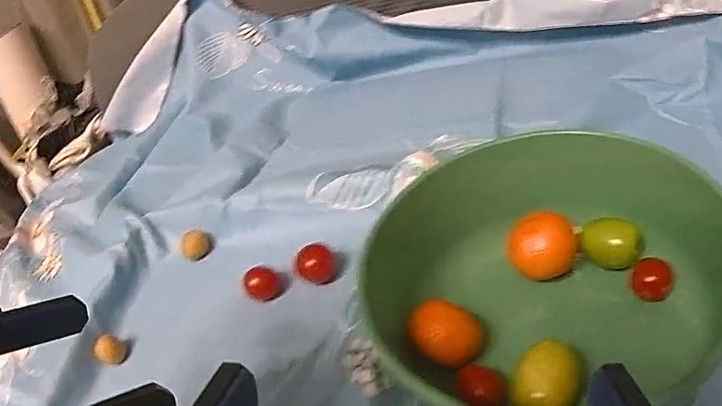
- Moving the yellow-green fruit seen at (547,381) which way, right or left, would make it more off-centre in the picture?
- Right.
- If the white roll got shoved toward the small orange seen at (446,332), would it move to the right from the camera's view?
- Yes.
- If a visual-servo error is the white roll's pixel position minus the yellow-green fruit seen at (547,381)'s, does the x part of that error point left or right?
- Left.
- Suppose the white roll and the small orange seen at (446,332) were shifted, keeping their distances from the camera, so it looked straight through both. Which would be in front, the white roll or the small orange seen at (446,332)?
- The small orange.
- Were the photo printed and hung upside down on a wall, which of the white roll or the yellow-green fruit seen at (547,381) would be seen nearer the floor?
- The white roll.
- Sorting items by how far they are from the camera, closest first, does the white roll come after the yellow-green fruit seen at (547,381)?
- Yes.
